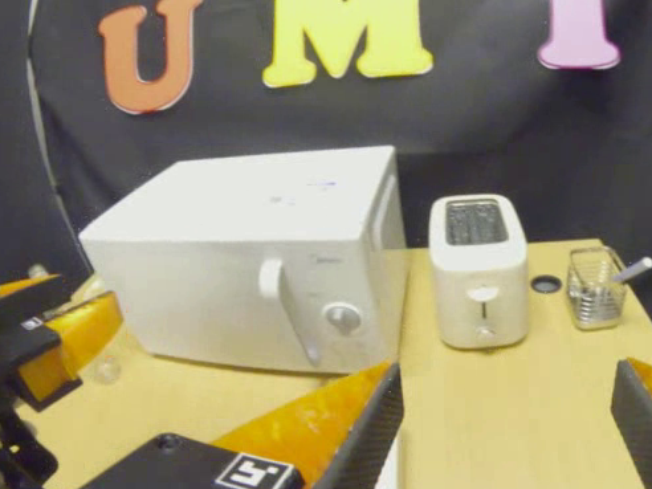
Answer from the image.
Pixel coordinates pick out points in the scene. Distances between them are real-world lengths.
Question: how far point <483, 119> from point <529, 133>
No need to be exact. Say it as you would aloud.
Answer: Four inches

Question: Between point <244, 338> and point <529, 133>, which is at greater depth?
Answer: Point <529, 133>

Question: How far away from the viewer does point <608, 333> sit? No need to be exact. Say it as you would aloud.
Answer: Twenty inches

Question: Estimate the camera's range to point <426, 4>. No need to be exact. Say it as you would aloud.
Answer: Twenty-eight inches

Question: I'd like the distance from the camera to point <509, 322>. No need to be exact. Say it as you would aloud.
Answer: Twenty-one inches

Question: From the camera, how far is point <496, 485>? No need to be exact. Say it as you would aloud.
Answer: Fourteen inches

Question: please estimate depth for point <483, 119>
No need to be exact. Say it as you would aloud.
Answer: Thirty-one inches

